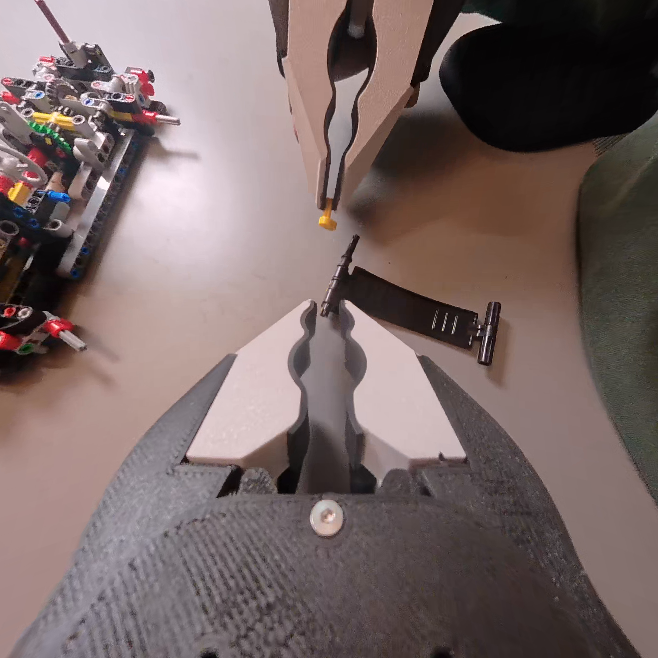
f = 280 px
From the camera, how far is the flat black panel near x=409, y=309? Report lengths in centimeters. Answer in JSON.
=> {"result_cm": 17.5}
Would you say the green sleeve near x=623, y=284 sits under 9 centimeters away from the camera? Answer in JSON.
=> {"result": false}
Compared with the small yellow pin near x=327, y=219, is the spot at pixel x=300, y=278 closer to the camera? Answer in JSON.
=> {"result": false}
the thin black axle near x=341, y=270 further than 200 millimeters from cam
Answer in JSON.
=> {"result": false}
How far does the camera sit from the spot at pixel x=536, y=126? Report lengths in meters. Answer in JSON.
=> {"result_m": 0.211}
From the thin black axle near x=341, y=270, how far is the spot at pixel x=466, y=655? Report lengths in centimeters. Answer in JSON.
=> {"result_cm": 15.2}
